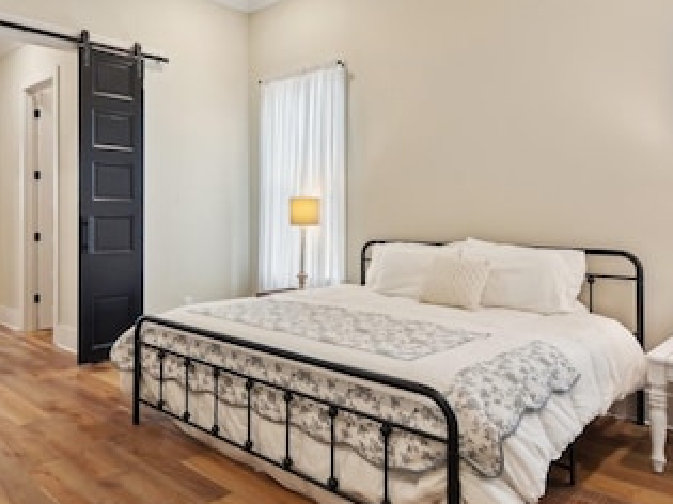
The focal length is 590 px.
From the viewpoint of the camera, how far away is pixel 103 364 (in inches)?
175

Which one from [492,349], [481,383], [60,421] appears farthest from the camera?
[60,421]

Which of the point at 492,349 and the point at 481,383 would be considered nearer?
the point at 481,383

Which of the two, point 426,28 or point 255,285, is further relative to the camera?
point 255,285

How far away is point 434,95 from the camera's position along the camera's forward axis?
424 cm

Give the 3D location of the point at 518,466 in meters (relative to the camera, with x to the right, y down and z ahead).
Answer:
(0.57, 0.68, 2.04)

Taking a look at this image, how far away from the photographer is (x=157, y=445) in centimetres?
291

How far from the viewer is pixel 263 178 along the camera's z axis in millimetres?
5341

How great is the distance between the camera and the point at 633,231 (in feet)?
11.5

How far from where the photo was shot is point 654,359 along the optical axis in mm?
2885

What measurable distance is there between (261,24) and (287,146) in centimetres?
127

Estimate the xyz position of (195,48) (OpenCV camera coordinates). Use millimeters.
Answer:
(-1262, -1817, 5024)

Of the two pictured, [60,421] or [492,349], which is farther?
[60,421]

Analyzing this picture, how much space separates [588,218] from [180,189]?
10.3 ft

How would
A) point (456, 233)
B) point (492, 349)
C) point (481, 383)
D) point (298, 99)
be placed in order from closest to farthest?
1. point (481, 383)
2. point (492, 349)
3. point (456, 233)
4. point (298, 99)

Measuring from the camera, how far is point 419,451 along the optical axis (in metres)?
2.06

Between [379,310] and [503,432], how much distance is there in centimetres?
138

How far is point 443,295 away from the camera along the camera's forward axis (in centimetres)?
350

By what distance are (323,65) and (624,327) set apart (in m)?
2.90

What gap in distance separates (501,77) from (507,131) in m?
0.35

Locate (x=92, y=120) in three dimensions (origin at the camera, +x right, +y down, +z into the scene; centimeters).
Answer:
(-187, -101, 428)

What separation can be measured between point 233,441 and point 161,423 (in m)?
0.72

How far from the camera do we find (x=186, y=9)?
4933 mm
